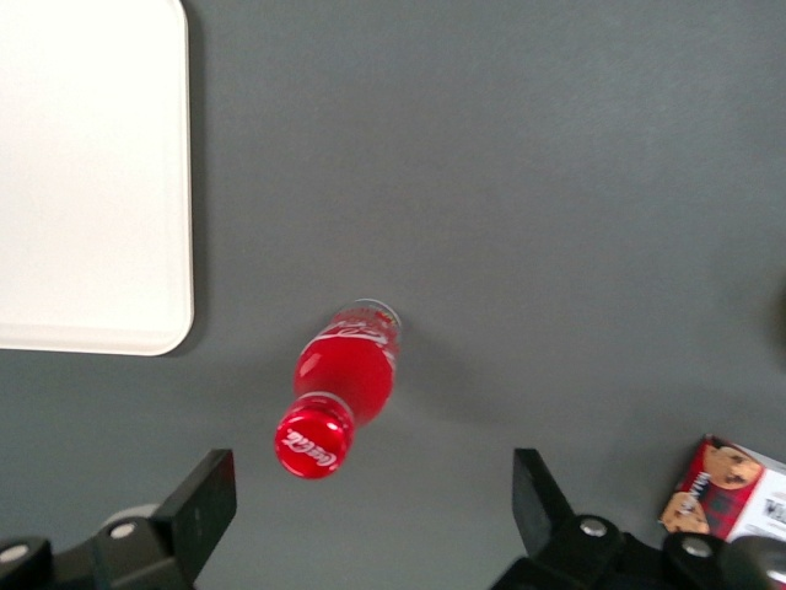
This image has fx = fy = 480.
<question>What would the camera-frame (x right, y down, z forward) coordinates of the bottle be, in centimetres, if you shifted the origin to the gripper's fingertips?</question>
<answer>(-1.7, -1.7, 8.2)</answer>
